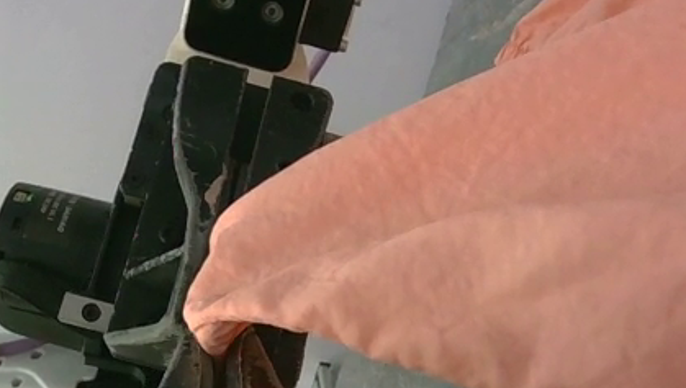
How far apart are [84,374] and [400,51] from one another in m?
0.48

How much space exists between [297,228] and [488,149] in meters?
0.04

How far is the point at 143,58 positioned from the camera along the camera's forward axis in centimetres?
68.2

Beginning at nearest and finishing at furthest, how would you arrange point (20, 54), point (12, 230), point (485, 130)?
point (485, 130)
point (12, 230)
point (20, 54)

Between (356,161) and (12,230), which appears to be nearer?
(356,161)

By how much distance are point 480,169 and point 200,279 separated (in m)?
0.06

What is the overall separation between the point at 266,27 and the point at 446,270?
157mm

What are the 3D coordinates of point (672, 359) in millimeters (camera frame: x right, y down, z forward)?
(56, 29, 129)

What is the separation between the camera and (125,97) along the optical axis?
688 millimetres

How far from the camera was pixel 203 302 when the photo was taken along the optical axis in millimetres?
135

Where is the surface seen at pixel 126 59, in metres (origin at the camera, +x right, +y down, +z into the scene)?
(-0.211, -0.131, 0.680)

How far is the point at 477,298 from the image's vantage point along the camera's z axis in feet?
0.43

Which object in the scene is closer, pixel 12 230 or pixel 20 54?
pixel 12 230

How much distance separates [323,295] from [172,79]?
13.7 centimetres

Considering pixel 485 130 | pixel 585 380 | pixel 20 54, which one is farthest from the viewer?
pixel 20 54

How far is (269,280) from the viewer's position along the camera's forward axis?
5.27 inches

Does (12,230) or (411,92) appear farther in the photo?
(411,92)

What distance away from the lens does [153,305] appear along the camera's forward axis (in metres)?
0.20

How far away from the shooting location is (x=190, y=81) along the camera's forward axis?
22.7 cm

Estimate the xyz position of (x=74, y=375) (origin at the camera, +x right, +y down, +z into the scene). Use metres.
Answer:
(-0.132, 0.089, 0.326)

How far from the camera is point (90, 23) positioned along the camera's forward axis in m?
0.67

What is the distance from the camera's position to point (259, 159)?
0.21 meters

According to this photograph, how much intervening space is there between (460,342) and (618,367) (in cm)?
2.6
